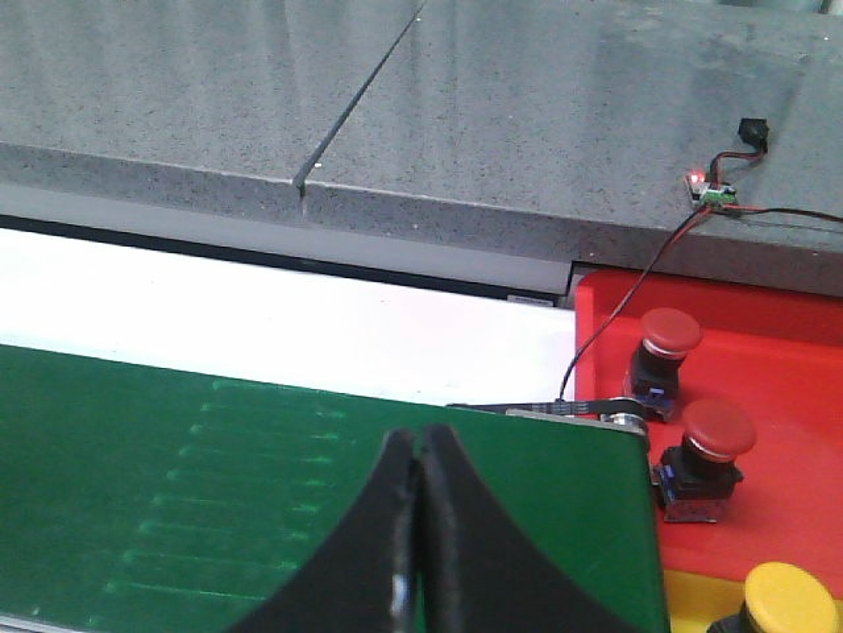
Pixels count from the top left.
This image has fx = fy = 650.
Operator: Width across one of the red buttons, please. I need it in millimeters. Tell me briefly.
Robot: About 35 millimeters.
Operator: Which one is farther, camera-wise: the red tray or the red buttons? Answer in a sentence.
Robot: That would be the red tray.
